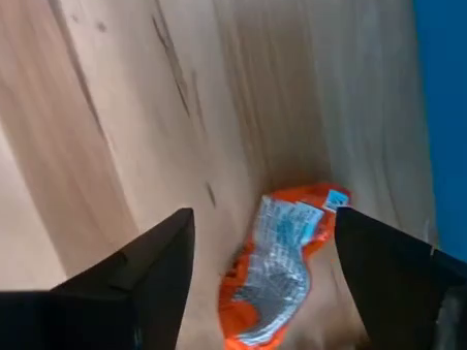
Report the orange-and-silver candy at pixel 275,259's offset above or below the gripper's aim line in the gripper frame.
0.9 inches down
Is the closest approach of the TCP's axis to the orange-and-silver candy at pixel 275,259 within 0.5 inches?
no
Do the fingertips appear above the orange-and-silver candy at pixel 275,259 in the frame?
yes
